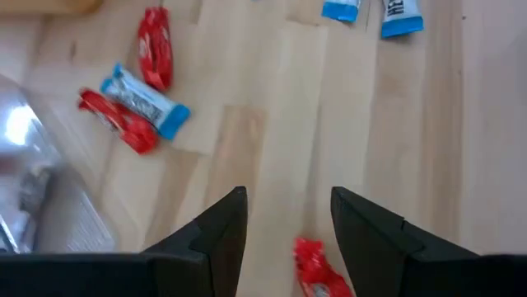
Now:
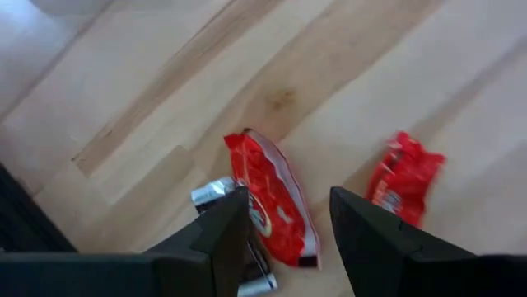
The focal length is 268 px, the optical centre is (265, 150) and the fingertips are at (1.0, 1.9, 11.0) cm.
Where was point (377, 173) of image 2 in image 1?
[299, 277]
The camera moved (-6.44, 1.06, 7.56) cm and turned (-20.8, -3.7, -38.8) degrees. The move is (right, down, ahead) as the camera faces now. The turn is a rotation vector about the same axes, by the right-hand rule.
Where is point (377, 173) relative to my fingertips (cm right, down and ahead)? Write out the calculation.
Same point in image 1: (299, 277)
Lens distortion: small
Without the rotation = (299, 277) rotated by (20.8, 3.7, 38.8) degrees = (262, 177)
Parallax in x = 262 - 377 = -115 px
Pixels from centre = 262 - 265 = -3 px
Depth = (focal length * move right - pixels from centre * move ahead) / parallax = (268 * (-6.44) - (-3) * 7.56) / (-115) = (-1725.92 - (-22.68)) / (-115) = -1703.24 / (-115) = 14.8 cm
Right of the camera = (x - centre x) * depth / focal length = (377 - 265) * 14.8 / 268 = 6.2 cm
Down from the camera = (y - centre y) * depth / focal length = (173 - 150) * 14.8 / 268 = 1.3 cm
Offset = (right, down, depth) - fingertips = (6.2, 1.3, 14.8) - (1.0, 1.9, 11.0) = (5.2, -0.6, 3.8) cm
Between the fingers? no
